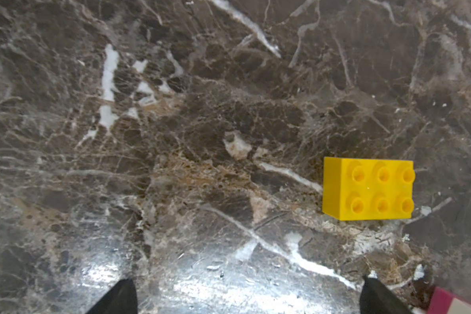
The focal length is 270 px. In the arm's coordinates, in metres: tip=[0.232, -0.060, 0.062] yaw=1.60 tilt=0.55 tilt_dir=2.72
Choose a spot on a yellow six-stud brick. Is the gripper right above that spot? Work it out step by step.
Yellow six-stud brick: pixel (368, 188)
Going straight down, the gripper lands at: (221, 243)
Offset right in the picture ~ 0.077 m
Offset up in the picture ~ 0.029 m
Picture right, in the arm's axes = (cos(yaw), sin(yaw)) = (cos(1.60), sin(1.60)) = (-0.029, 1.000)
Picture up, in the arm's axes = (-sin(yaw), cos(yaw)) = (-1.000, -0.029)
Move = offset right * picture right + offset up * picture up = 0.077 * (-0.029, 1.000) + 0.029 * (-1.000, -0.029) = (-0.031, 0.076) m
New position = tip + move = (0.232, -0.060) + (-0.031, 0.076) = (0.201, 0.016) m
Distance to move = sqrt((-0.031)**2 + 0.076**2) = 0.082 m
Lined up (within 0.02 m)? 0.082 >= 0.02, so no
